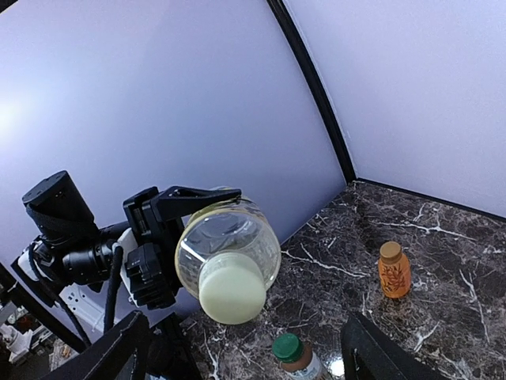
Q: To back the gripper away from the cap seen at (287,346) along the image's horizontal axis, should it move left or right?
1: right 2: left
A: 2
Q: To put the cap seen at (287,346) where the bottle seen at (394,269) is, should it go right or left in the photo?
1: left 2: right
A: 2
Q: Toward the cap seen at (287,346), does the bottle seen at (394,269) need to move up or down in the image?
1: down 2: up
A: 1
